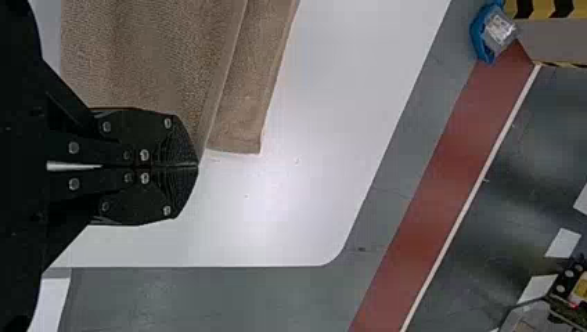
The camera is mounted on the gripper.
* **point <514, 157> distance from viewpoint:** 2856mm
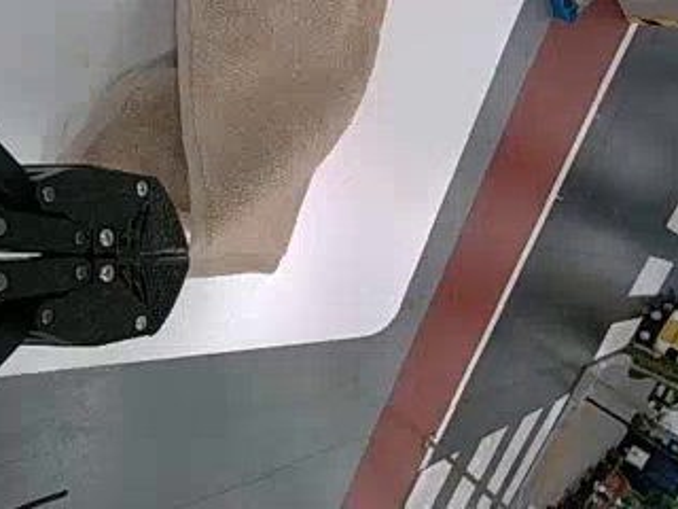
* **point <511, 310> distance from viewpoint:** 3159mm
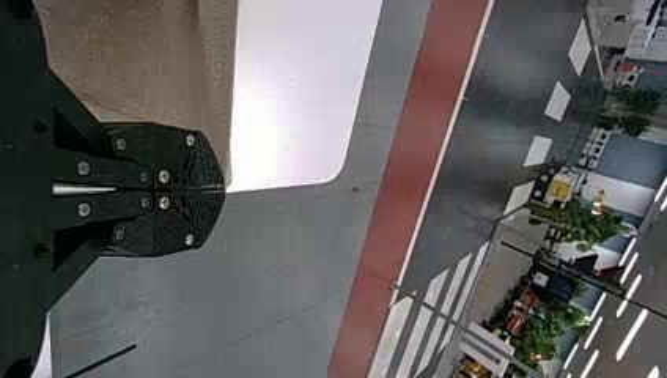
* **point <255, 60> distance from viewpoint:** 409mm
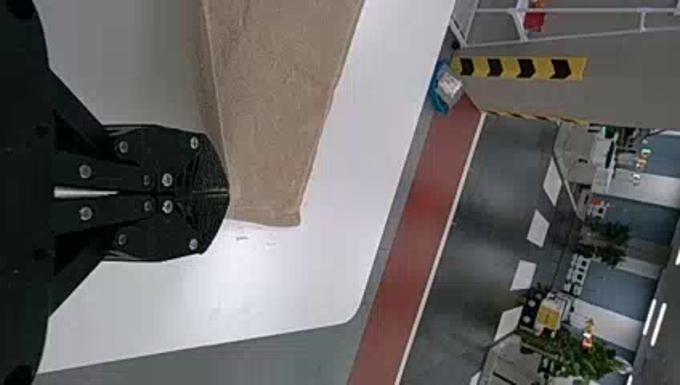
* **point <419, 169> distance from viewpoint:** 2419mm
